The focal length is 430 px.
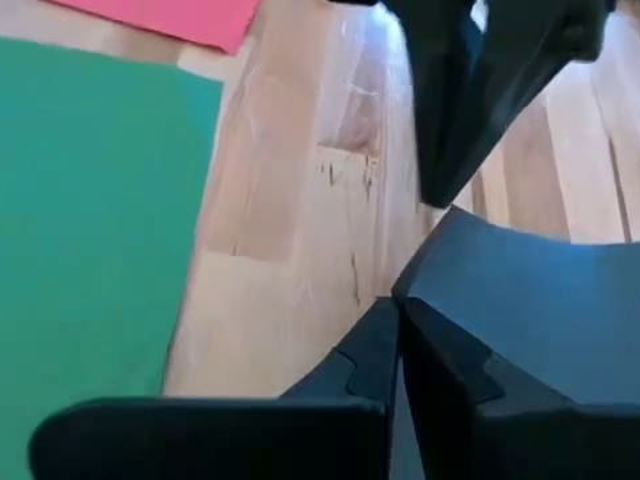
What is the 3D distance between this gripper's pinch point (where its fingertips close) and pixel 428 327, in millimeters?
24

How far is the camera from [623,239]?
0.877 feet

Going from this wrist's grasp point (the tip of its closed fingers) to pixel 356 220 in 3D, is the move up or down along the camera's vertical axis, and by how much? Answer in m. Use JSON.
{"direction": "up", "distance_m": 0.031}

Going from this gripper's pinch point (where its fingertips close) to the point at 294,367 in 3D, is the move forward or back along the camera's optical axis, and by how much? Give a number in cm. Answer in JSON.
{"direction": "forward", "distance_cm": 9.1}

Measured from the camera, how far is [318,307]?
214 millimetres

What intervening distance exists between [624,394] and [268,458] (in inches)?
9.48

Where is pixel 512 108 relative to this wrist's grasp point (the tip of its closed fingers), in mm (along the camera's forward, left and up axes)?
(38, -47, 66)

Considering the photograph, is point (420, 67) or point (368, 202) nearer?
point (420, 67)

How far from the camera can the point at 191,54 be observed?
275mm

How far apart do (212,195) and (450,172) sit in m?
0.13

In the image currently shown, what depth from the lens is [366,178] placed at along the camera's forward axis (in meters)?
0.25

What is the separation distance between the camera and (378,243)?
236 mm

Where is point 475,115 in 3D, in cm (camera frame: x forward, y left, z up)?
(13.9, -5.1, 4.1)

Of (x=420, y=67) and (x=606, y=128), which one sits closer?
(x=420, y=67)

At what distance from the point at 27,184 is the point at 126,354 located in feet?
0.32

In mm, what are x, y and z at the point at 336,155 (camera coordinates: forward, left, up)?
(259, -10, 50)

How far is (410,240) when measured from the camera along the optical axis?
24.0cm

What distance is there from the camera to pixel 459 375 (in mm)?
64

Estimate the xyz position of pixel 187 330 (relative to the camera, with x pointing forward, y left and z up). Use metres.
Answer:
(0.200, 0.059, -0.041)

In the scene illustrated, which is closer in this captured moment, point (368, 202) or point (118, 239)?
point (118, 239)

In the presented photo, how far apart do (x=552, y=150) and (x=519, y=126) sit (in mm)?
29

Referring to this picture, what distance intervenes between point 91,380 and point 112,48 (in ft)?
0.63

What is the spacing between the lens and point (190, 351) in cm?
19.5

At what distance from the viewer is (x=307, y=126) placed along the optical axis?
265 mm

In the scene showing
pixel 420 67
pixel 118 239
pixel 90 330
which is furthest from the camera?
pixel 118 239

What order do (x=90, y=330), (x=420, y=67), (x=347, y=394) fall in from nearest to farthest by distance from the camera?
1. (x=347, y=394)
2. (x=420, y=67)
3. (x=90, y=330)

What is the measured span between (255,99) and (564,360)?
228 millimetres
